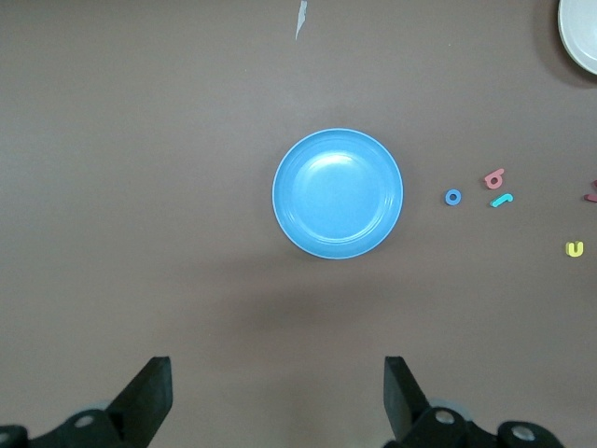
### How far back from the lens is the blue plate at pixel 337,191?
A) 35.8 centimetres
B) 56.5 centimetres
B) 56.5 centimetres

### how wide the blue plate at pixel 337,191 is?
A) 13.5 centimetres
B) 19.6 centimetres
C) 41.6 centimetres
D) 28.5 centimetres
B) 19.6 centimetres

